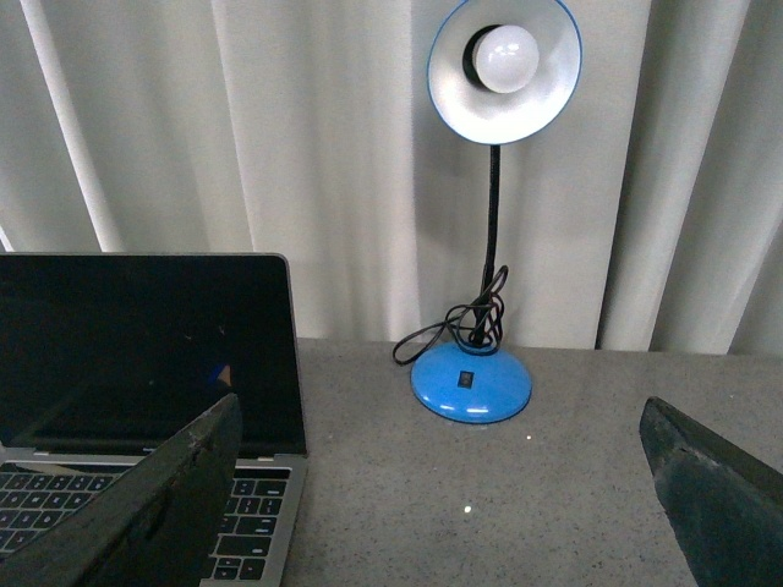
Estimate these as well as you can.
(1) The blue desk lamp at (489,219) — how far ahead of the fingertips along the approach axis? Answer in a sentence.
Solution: To be level with the blue desk lamp at (489,219), the gripper must still advance 15.9 in.
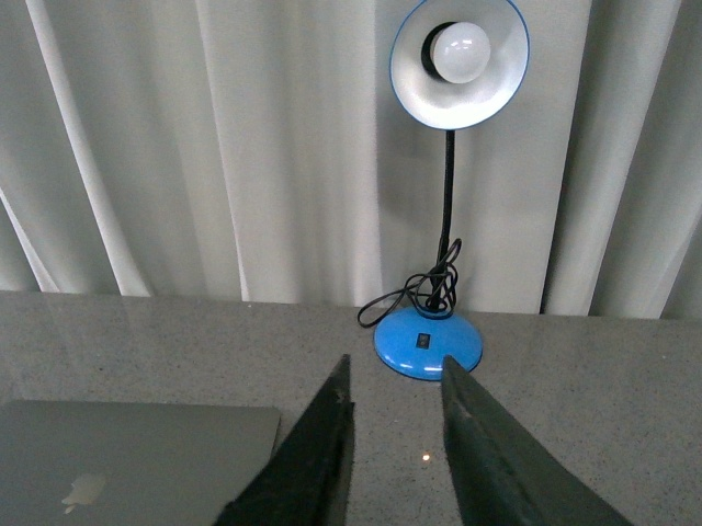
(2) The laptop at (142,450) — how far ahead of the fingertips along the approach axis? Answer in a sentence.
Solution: To be level with the laptop at (142,450), the gripper must still advance 7.6 in.
